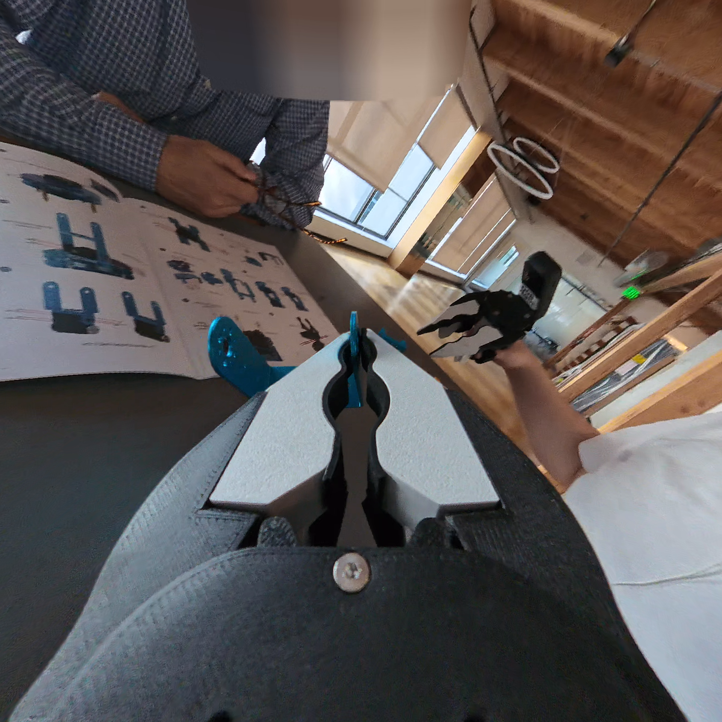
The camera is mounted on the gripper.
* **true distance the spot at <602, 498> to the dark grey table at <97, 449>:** 43.5 cm
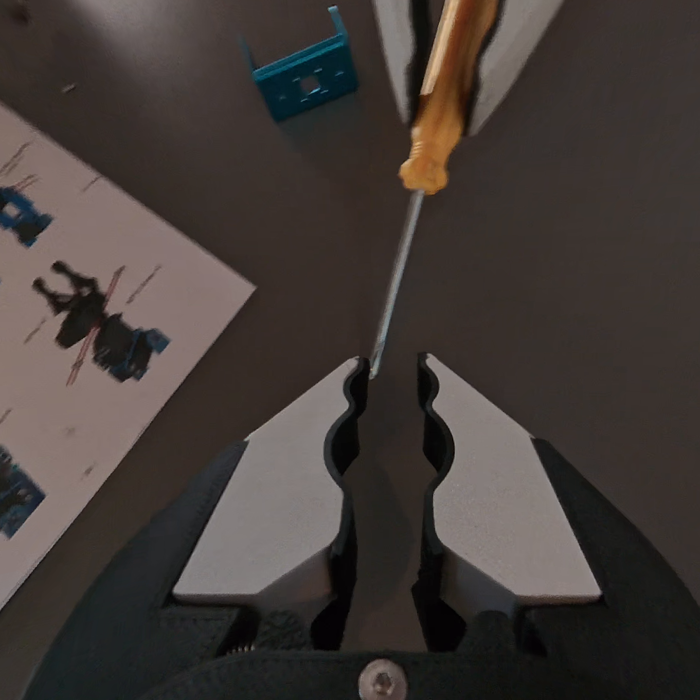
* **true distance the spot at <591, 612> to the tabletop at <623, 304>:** 13.2 cm
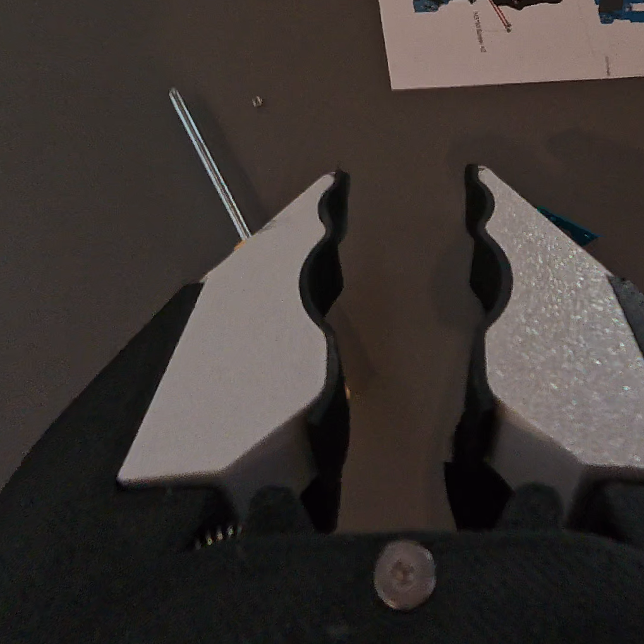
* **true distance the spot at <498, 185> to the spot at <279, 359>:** 6.8 cm
